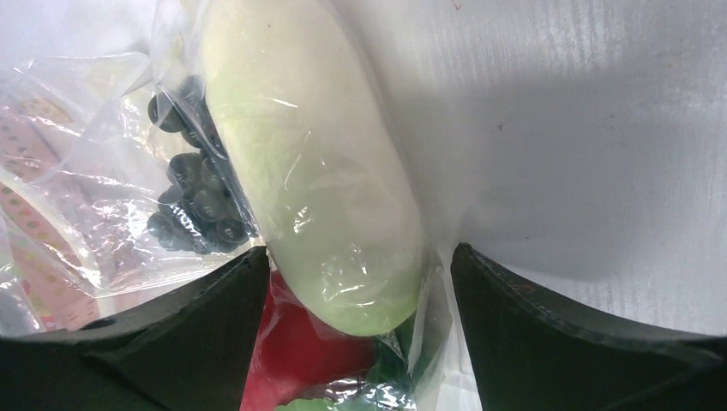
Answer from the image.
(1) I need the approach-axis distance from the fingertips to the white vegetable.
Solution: 7 mm.
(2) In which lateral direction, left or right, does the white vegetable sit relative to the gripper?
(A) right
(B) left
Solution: B
